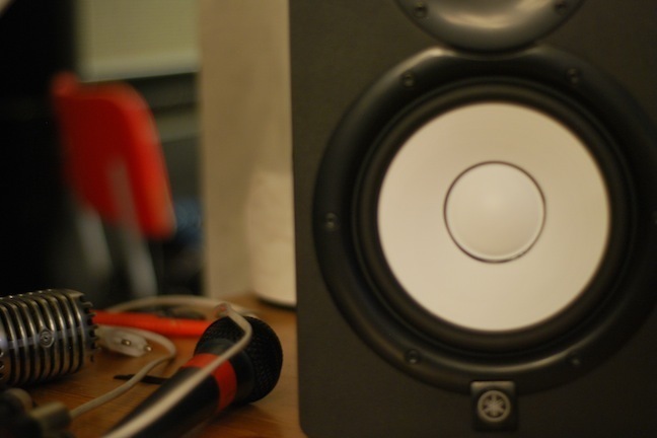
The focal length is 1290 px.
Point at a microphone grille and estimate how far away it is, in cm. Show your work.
Pixel: (254, 351)
Edge pixels: (225, 317), (277, 382)
Size in the image = √((277 − 225)² + (382 − 317)²) = 83 px
True size ≈ 5.2 cm
Depth = focal length × true size / size in the image = 1290 × 5.2 / 83 = 80.8 cm
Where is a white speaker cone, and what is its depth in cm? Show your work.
Pixel: (493, 216)
Edge pixels: (379, 196), (606, 236)
Size in the image = √((606 − 379)² + (236 − 196)²) = 230 px
True size ≈ 13.3 cm
Depth = focal length × true size / size in the image = 1290 × 13.3 / 230 = 74.6 cm
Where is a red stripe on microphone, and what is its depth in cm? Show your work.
Pixel: (219, 377)
Edge pixels: (198, 354), (234, 397)
Size in the image = √((234 − 198)² + (397 − 354)²) = 56 px
True size ≈ 3.4 cm
Depth = focal length × true size / size in the image = 1290 × 3.4 / 56 = 78.3 cm
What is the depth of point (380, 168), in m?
0.740
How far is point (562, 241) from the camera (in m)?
0.743
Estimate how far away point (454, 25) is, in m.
0.731
